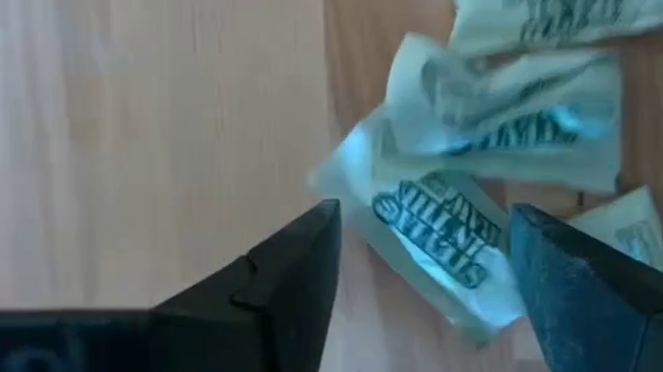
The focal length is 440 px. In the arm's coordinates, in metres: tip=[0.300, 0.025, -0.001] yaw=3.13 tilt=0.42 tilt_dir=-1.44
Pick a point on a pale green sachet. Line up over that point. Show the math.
Pale green sachet: pixel (535, 2)
Going straight down, the gripper lands at: (432, 227)
Gap right in the image ≈ 0.024 m
Gap up in the image ≈ 0.054 m
Image right, in the arm's axes = (cos(yaw), sin(yaw)) = (cos(3.13), sin(3.13)) = (-1.000, 0.012)
Image up, in the arm's axes = (-sin(yaw), cos(yaw)) = (-0.012, -1.000)
Move = gap right × image right + gap up × image up = 0.024 × (-1.000, 0.012) + 0.054 × (-0.012, -1.000) = (-0.025, -0.054) m
Goal = tip + move = (0.300, 0.025) + (-0.025, -0.054) = (0.275, -0.029) m
Length of the move = √((-0.025)² + (-0.054)²) = 0.060 m
Lined up before moving (within 0.02 m)? 0.060 ≥ 0.02, so no
